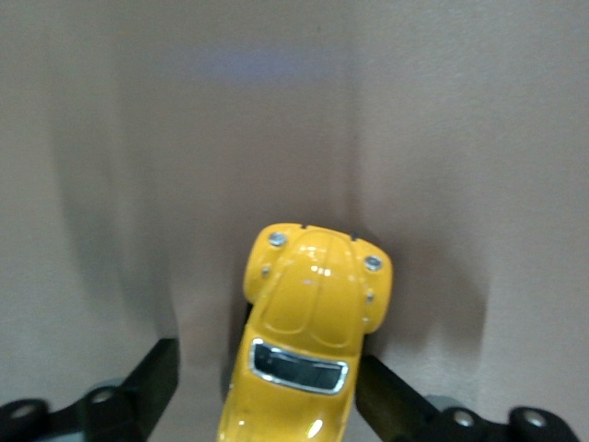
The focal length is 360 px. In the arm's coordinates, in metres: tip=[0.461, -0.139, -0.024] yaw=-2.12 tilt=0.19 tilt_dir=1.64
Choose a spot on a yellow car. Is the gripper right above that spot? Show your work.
Yellow car: at (317, 283)
Going straight down, the gripper lands at: (273, 352)
Offset right in the image: about 0.024 m
Offset up in the image: about 0.053 m
Image right, in the arm's axes = (cos(yaw), sin(yaw)) = (cos(-2.12), sin(-2.12)) = (-0.522, -0.853)
Image up, in the arm's axes = (-sin(yaw), cos(yaw)) = (0.853, -0.522)
Move = offset right * image right + offset up * image up = 0.024 * (-0.522, -0.853) + 0.053 * (0.853, -0.522) = (0.033, -0.048) m
New position = tip + move = (0.461, -0.139) + (0.033, -0.048) = (0.494, -0.187) m
Distance to move = sqrt(0.033^2 + (-0.048)^2) = 0.058 m
Lined up (within 0.02 m)? 0.058 >= 0.02, so no
